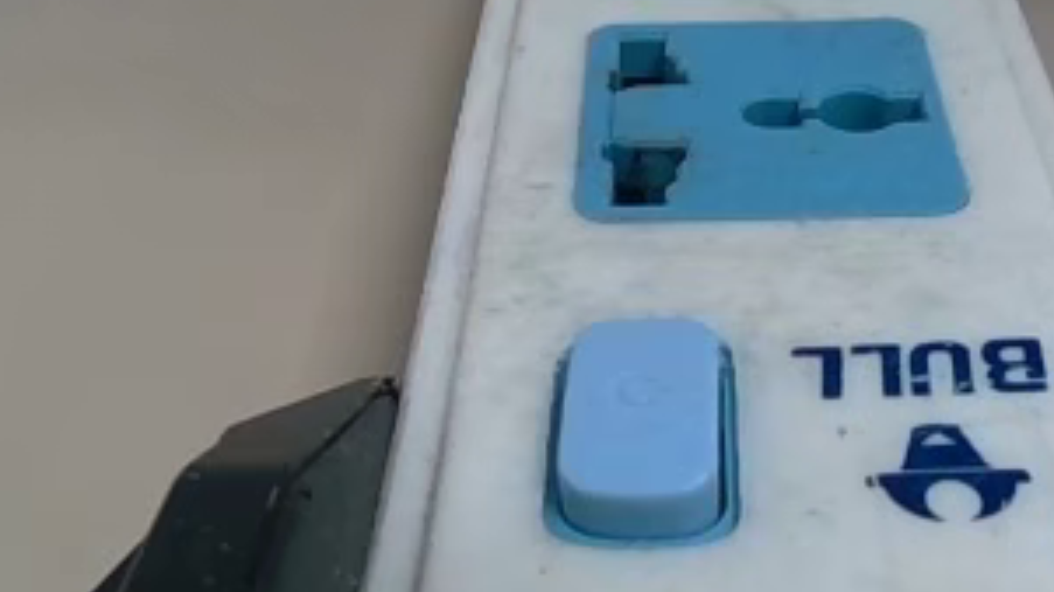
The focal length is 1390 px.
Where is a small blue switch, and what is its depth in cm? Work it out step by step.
Position in the image: (642, 383)
Edge pixels: (558, 430), (726, 430)
Apparent size = 726 - 558 = 168 px
Actual size ~ 1.1 cm
Depth = focal length * actual size / apparent size = 1390 * 1.1 / 168 = 9.1 cm
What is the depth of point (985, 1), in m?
0.141
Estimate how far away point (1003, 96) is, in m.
0.127
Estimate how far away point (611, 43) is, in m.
0.135
